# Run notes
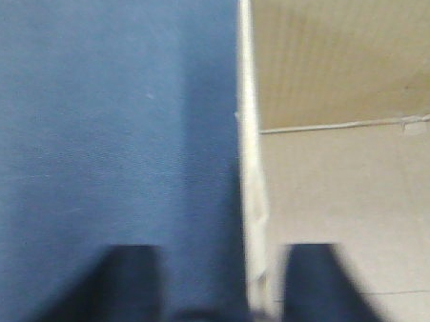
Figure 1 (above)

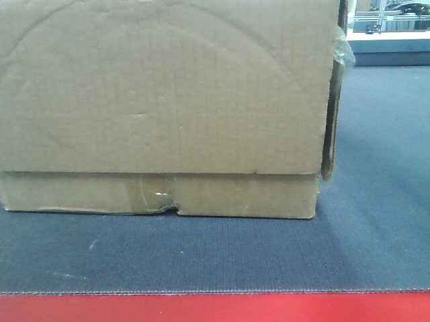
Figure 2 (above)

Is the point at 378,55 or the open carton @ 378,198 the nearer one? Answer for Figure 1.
Looks like the point at 378,55.
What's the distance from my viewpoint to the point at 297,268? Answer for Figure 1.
About 9.6 centimeters from the camera.
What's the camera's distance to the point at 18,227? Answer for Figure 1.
41.7 centimeters from the camera.
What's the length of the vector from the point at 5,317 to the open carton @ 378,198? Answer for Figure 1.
roughly 31.5 centimeters
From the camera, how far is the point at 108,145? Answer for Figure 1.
44.3 centimeters from the camera.
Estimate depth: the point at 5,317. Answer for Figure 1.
The point at 5,317 sits about 39.0 centimeters away.
